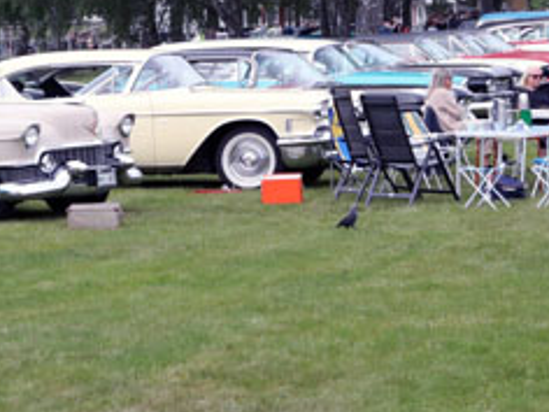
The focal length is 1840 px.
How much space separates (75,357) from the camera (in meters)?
9.96

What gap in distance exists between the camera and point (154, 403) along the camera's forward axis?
28.6 ft

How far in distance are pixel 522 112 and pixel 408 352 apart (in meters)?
9.72

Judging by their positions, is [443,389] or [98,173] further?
[98,173]

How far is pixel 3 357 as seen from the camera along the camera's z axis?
1003 cm

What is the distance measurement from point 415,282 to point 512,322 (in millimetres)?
1763

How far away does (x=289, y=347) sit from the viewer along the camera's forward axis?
994 cm

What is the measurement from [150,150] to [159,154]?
112mm

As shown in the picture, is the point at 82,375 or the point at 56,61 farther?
the point at 56,61

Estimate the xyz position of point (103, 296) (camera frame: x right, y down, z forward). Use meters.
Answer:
(-1.13, 0.60, 12.17)

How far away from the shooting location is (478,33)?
35.1 m

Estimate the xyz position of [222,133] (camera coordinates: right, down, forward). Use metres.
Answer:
(-0.56, -0.77, 19.71)

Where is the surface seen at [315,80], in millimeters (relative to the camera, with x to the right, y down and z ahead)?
(450, -1387, 20286)

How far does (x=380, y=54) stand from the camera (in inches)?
1027

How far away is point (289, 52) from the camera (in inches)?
819

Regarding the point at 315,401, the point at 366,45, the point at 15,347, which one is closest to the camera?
the point at 315,401

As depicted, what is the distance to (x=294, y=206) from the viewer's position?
1765 cm

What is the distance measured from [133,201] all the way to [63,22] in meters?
36.8

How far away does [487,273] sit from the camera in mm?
12534

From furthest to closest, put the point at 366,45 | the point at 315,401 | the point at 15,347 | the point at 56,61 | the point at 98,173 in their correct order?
the point at 366,45 → the point at 56,61 → the point at 98,173 → the point at 15,347 → the point at 315,401

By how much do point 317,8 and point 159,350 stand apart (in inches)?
2026

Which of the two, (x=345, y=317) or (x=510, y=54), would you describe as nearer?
(x=345, y=317)

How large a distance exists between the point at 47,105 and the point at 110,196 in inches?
102
